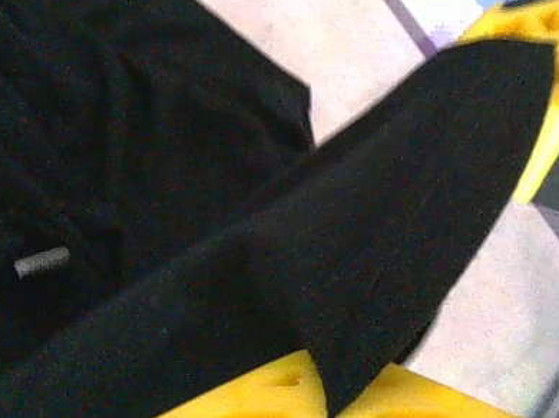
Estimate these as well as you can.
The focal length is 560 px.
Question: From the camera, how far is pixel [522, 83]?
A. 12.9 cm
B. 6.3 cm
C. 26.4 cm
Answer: A

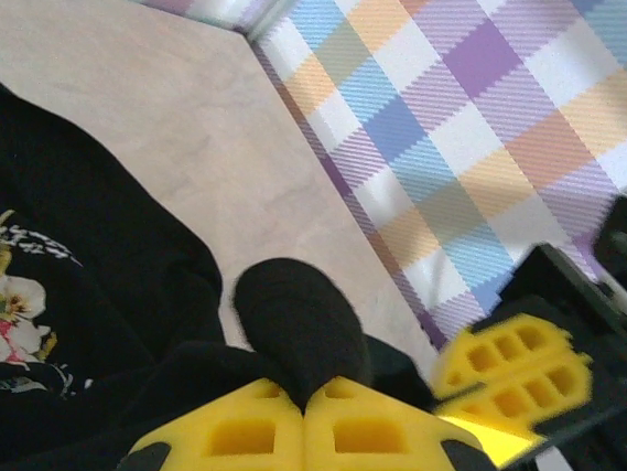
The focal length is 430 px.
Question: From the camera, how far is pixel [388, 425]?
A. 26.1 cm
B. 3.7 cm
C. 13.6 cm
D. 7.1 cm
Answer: D

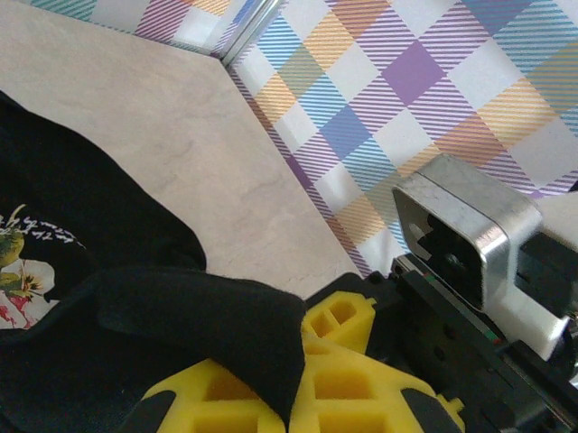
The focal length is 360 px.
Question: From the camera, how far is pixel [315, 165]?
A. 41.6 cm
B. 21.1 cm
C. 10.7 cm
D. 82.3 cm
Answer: D

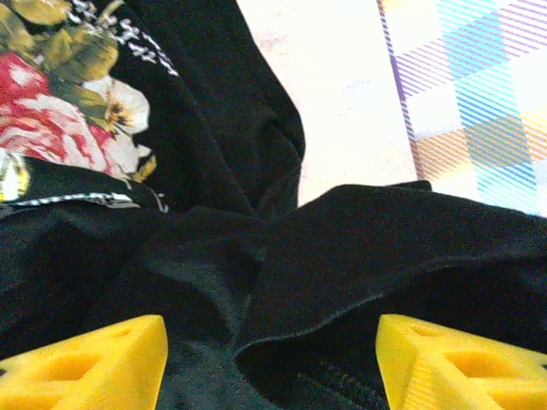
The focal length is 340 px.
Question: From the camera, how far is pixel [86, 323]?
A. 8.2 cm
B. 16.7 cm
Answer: B

